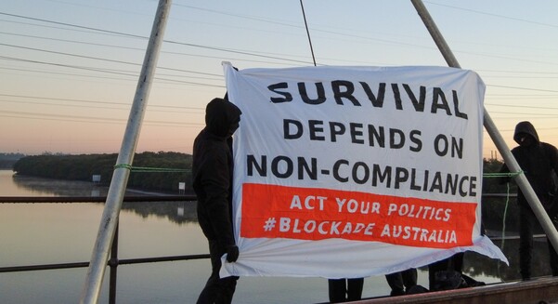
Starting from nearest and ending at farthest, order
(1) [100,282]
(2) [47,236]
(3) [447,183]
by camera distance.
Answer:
(1) [100,282] → (3) [447,183] → (2) [47,236]

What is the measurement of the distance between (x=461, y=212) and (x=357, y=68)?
3.95ft

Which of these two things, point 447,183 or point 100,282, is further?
point 447,183

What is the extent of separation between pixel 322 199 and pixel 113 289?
4.84 feet

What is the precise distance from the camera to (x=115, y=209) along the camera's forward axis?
2.60m

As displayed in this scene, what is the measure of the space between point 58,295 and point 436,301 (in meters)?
11.6

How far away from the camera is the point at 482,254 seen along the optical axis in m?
3.65

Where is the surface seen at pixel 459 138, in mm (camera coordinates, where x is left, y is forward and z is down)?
(-1212, 3658, -87)

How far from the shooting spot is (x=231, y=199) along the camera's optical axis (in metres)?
2.98

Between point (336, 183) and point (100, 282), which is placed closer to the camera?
point (100, 282)

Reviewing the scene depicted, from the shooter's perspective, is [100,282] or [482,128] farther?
[482,128]

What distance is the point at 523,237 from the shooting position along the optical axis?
4.72 m

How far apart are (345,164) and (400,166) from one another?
410 mm

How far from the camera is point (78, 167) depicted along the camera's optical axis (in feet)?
31.0

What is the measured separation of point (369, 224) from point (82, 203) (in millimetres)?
1772

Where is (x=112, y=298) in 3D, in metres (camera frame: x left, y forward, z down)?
(1.04, 3.40, 0.92)

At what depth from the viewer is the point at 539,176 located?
4695 mm

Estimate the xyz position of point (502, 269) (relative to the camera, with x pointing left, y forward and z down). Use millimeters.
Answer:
(-3411, 8289, 1783)

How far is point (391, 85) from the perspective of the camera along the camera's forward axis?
3488 mm

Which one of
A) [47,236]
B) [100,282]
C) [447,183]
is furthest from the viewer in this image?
[47,236]

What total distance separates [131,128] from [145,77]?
0.28 metres

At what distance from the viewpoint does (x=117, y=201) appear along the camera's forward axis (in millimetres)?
2627

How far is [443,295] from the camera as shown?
3.24 metres
